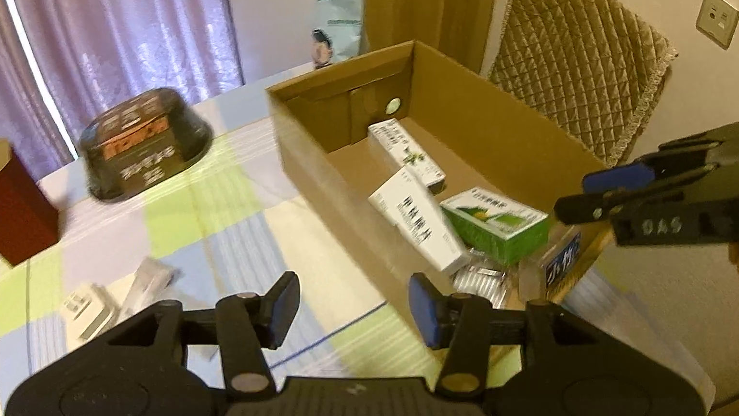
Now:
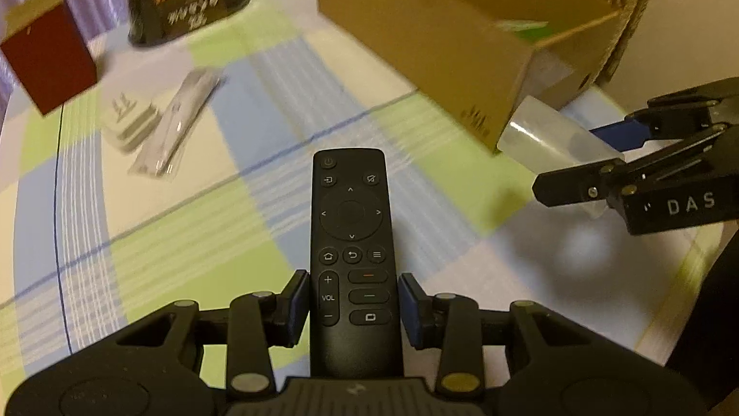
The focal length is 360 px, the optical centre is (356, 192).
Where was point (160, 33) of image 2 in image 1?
[117, 188]
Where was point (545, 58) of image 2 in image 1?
hidden
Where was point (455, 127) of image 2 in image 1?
[423, 355]
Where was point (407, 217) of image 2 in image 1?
out of view
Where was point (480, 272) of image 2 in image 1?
out of view
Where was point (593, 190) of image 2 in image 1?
on the gripper
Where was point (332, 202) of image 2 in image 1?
out of view
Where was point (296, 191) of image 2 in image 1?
out of view
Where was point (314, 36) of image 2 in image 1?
[276, 213]
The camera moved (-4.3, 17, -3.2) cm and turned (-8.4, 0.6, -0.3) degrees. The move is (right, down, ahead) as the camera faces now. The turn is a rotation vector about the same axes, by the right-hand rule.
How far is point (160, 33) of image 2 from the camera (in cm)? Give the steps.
Same point in image 1: (117, 188)
Lens distortion: too large to triangulate
Estimated depth ≈ 43.4 cm
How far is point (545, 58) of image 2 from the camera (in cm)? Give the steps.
Same point in image 1: hidden, so can't triangulate
Estimated depth ≈ 24.6 cm
